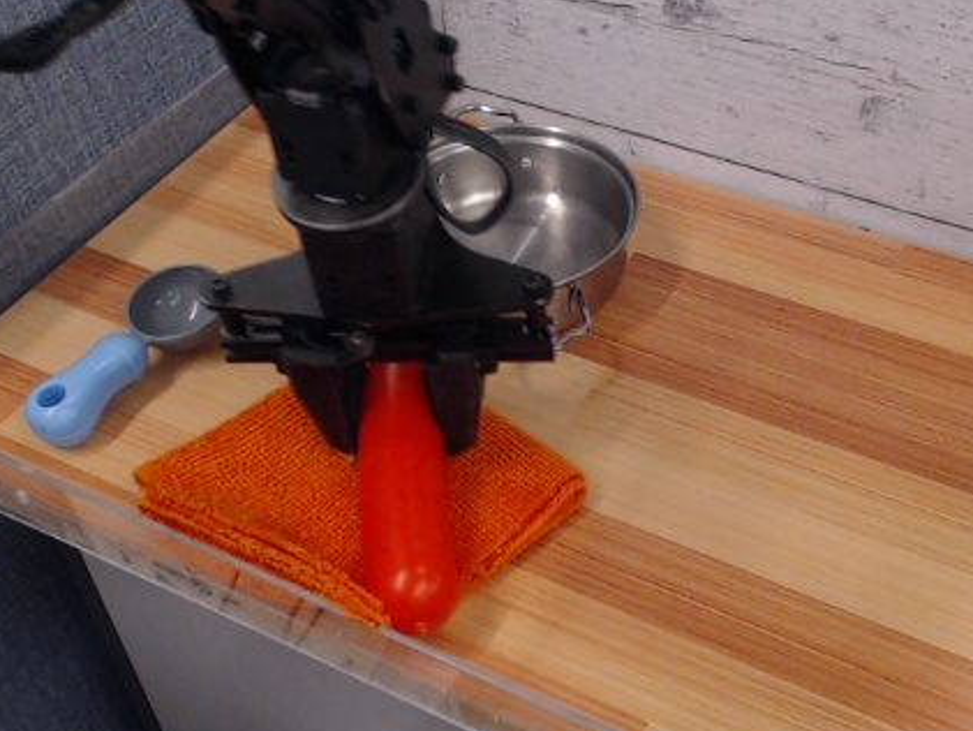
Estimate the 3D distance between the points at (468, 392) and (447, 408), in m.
0.01
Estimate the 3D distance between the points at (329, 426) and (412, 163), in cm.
10.0
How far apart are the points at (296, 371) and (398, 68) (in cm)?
11.2
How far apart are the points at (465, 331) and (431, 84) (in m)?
0.08
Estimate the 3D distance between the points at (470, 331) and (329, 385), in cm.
4.6
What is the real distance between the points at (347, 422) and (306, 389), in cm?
2.3
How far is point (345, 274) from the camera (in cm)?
39.0
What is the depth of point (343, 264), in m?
0.39
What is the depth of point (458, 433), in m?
0.44
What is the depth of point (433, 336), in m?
0.42
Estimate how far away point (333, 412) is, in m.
0.43
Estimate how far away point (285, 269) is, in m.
0.42
